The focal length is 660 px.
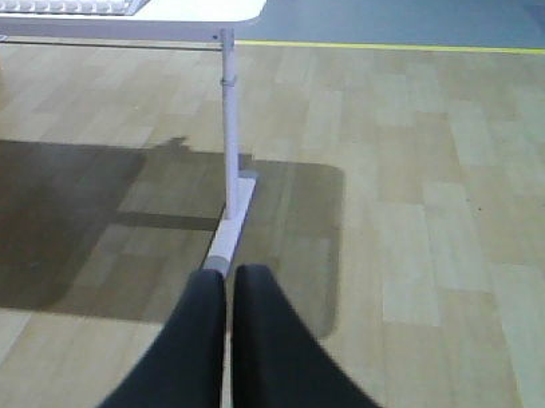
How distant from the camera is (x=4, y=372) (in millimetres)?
1346

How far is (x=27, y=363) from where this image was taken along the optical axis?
1.368m

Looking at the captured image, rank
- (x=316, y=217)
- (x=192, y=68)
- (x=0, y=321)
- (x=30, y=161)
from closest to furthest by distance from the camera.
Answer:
1. (x=0, y=321)
2. (x=316, y=217)
3. (x=30, y=161)
4. (x=192, y=68)

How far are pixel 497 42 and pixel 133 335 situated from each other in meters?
2.375

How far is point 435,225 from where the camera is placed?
1804 mm

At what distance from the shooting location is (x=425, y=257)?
5.529 feet

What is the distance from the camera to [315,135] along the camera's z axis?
227.6 centimetres

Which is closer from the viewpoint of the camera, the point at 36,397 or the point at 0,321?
the point at 36,397

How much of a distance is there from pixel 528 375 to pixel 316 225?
0.639 metres

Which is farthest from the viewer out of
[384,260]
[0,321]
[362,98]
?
[362,98]

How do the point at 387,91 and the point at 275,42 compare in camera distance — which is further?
the point at 275,42

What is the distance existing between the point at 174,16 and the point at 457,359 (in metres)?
0.881

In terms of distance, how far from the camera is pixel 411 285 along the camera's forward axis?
1.592 m

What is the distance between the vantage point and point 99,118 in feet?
7.349

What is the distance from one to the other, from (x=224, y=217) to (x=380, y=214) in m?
0.435

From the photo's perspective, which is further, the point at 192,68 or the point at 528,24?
the point at 528,24

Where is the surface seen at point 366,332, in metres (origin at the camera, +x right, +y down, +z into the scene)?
(0.197, 0.271, 1.458)

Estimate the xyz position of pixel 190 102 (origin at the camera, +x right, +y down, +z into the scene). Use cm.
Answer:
(-31.6, -39.4, 253.3)

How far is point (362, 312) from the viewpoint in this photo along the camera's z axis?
59.55 inches

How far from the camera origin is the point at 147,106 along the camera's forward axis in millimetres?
2486

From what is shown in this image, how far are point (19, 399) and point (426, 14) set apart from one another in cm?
288.9

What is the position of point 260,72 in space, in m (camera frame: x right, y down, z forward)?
(-0.050, -0.558, 2.786)

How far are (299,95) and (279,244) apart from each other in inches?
39.16
